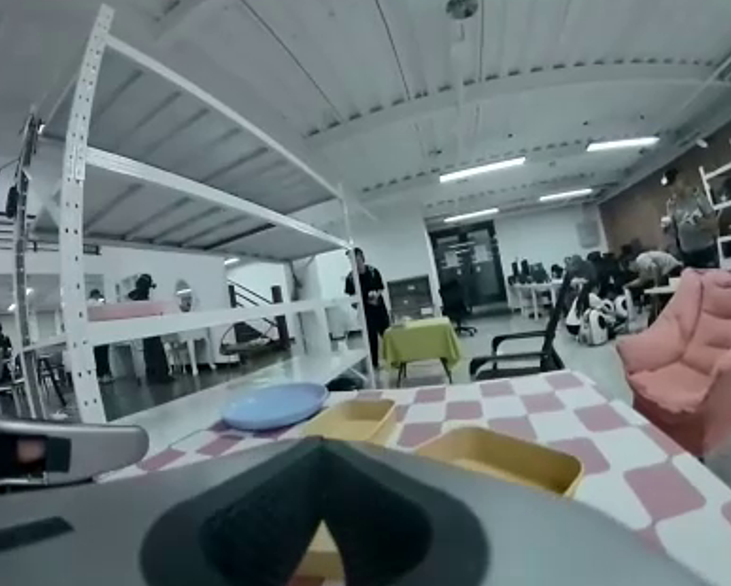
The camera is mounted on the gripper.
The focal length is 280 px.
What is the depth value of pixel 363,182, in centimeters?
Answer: 448.3 centimeters.
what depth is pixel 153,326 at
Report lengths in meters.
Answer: 0.580 meters.
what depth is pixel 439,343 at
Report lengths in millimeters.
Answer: 2633 millimeters.
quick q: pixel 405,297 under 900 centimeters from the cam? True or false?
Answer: True.
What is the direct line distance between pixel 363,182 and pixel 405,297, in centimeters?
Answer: 214.3 centimeters.
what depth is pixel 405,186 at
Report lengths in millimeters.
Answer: 4617 millimeters.
